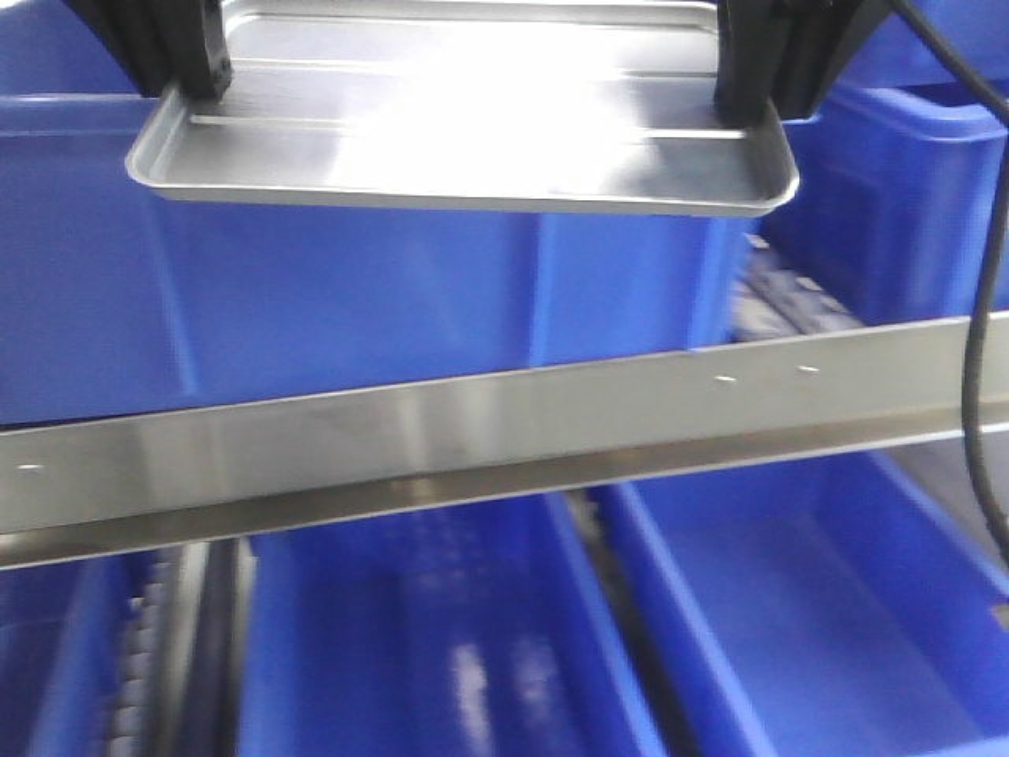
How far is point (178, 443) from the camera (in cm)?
43.6
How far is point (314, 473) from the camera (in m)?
0.467
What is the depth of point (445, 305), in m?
0.427
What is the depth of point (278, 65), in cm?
33.5
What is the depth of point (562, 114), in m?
0.312
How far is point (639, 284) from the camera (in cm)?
44.9
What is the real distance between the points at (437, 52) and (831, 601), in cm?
89.8
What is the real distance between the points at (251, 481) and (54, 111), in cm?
22.3
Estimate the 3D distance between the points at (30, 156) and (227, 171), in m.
0.132
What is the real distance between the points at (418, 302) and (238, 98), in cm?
14.2
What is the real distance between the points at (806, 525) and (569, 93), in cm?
96.0
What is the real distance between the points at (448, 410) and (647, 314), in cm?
13.1
